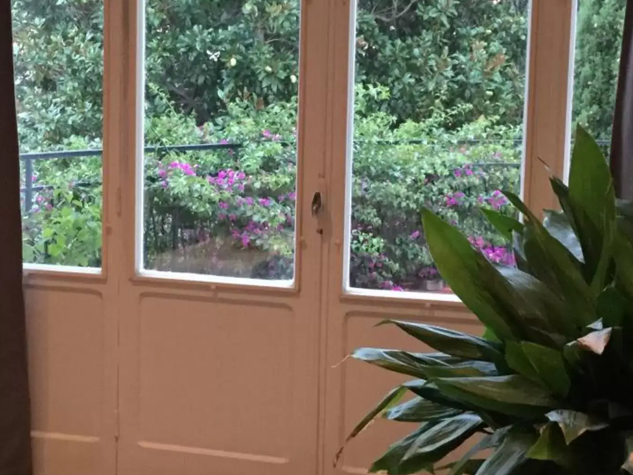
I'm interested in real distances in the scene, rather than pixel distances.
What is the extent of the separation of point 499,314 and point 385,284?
3.64 feet

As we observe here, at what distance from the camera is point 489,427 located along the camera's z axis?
86.3 inches

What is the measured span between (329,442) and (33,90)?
1.41 m

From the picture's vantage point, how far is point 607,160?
2.78 m

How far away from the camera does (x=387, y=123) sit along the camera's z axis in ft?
10.6

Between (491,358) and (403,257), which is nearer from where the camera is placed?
(491,358)

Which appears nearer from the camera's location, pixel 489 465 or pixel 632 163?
pixel 489 465

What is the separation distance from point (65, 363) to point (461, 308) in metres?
1.27

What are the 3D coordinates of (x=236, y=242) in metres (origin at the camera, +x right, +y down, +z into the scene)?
(-0.24, 0.01, 3.41)

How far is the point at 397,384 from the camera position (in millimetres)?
3272

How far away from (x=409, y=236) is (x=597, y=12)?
2.66 ft

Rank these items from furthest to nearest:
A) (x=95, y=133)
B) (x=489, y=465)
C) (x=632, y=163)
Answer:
(x=95, y=133)
(x=632, y=163)
(x=489, y=465)

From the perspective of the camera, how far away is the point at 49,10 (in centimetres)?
344

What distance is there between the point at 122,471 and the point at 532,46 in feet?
5.92

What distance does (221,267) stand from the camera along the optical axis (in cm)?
343

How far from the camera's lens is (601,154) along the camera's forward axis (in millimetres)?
2248

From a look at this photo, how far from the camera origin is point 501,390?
6.69ft

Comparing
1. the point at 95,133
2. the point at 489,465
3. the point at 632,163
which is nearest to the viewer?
the point at 489,465

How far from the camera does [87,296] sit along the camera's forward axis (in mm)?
3520

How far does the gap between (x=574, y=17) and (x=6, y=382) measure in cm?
201

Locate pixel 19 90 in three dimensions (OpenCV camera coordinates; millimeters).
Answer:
(-930, -462, 3513)

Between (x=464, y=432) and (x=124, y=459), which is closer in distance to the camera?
(x=464, y=432)

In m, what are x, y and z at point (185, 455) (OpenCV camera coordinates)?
(-0.40, 0.67, 3.49)
